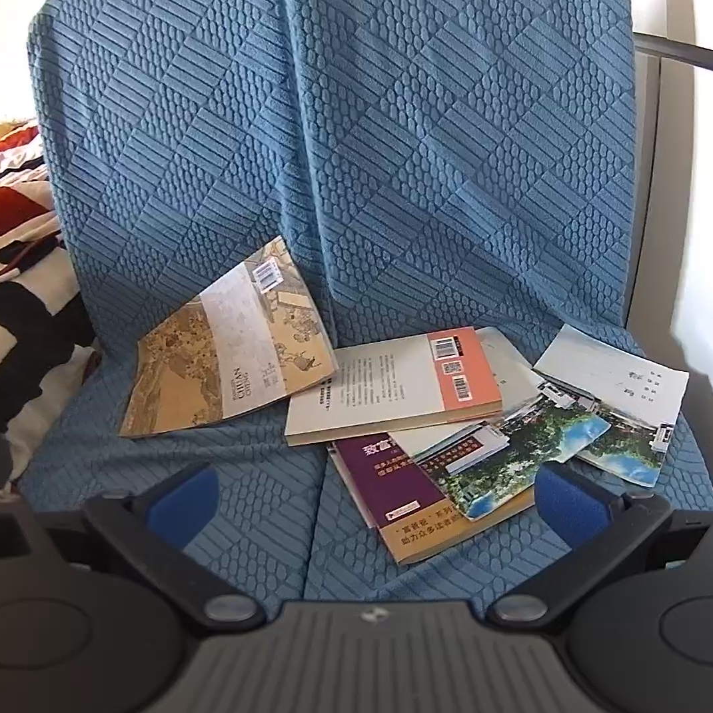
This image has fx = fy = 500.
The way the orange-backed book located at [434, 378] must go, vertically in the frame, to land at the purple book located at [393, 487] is down.
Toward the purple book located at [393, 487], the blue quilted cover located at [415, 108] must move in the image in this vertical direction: down.
